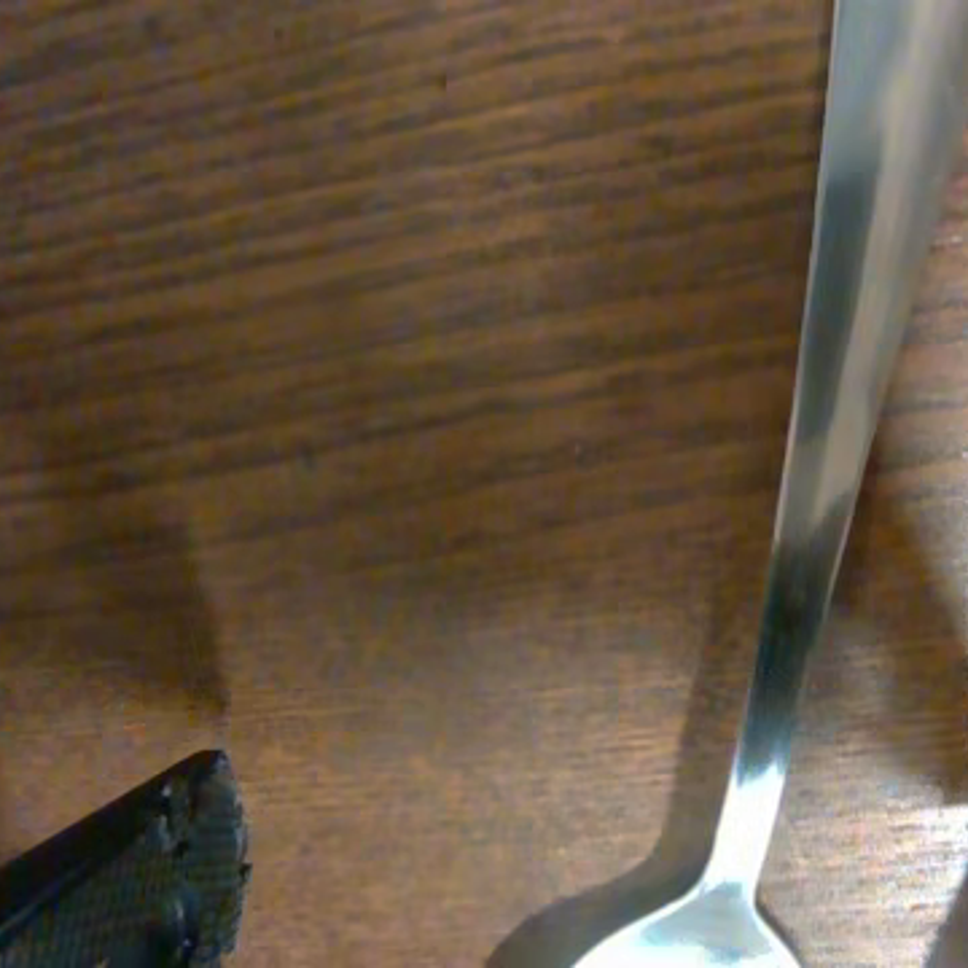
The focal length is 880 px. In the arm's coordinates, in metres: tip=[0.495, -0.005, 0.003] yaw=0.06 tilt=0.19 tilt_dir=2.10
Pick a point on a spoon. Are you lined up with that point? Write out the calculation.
Spoon: at (915, 44)
Where the gripper would land: (616, 749)
Error right in the picture ≈ 0.028 m
Error up in the picture ≈ 0.077 m
Picture right, in the arm's axes = (cos(yaw), sin(yaw)) = (cos(0.06), sin(0.06)) = (0.998, 0.060)
Picture up, in the arm's axes = (-sin(yaw), cos(yaw)) = (-0.060, 0.998)
Move = error right * picture right + error up * picture up = 0.028 * (0.998, 0.060) + 0.077 * (-0.060, 0.998) = (0.023, 0.079) m
Goal = tip + move = (0.495, -0.005) + (0.023, 0.079) = (0.518, 0.074) m
Distance to move = sqrt(0.023^2 + 0.079^2) = 0.082 m
Lined up (within 0.02 m)? 0.082 >= 0.02, so no
